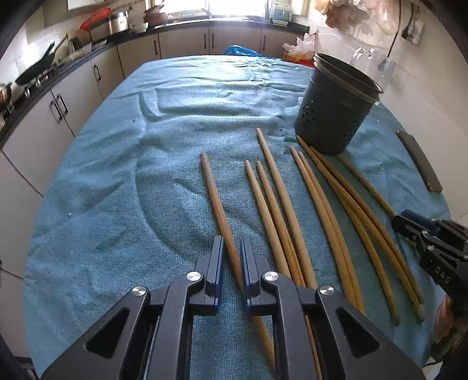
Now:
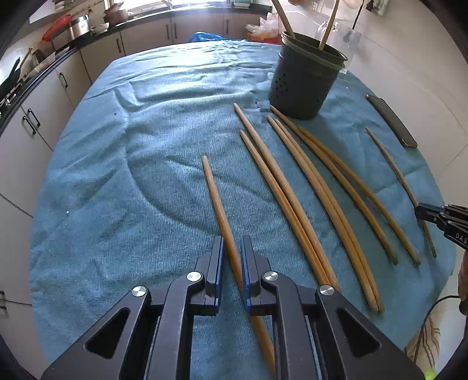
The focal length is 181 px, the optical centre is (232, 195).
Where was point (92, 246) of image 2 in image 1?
[87, 255]
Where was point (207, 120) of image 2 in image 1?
[225, 143]
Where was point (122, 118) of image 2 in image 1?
[140, 127]
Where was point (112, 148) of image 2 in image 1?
[123, 158]
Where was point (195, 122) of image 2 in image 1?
[212, 144]
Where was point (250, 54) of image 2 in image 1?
[283, 75]
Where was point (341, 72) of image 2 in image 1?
[374, 104]
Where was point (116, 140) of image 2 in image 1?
[129, 150]
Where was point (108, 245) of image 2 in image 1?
[102, 258]
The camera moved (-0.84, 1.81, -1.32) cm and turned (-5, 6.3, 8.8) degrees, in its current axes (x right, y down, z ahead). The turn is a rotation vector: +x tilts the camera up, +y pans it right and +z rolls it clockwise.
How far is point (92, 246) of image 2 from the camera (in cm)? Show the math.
In image 1: (87, 255)
Lens distortion: too large to triangulate
Estimated depth ≈ 11.6 cm
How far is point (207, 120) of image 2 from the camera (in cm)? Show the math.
In image 1: (225, 143)
Lens distortion: too large to triangulate
Estimated depth ≈ 19.2 cm
